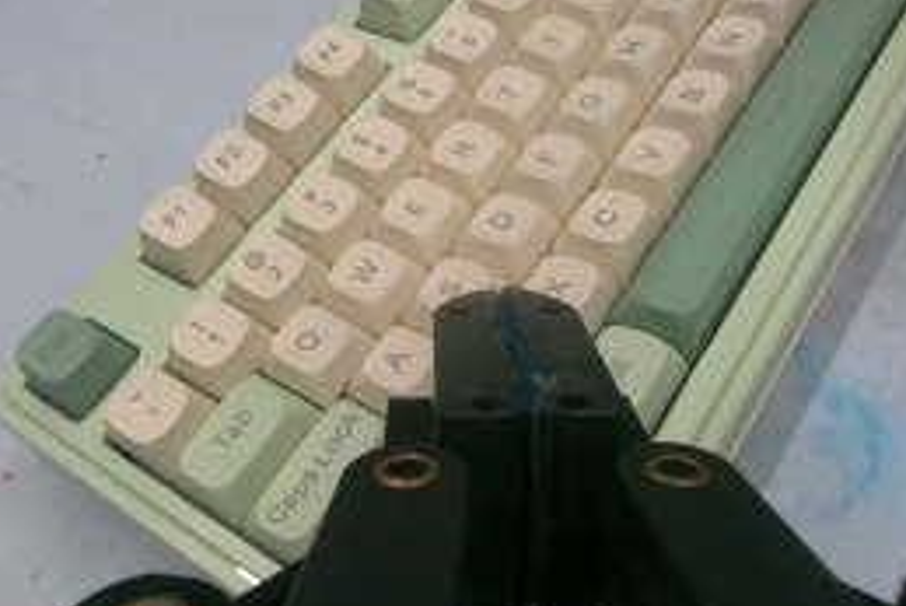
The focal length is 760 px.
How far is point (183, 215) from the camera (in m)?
0.168
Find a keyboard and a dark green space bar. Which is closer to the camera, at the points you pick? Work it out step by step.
Keyboard: at (613, 148), depth: about 16.5 cm
Dark green space bar: at (690, 274), depth: about 14.4 cm
Depths: 14.4 < 16.5
Closer to the camera: dark green space bar
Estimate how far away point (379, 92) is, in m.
0.187
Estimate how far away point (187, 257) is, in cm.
16.6
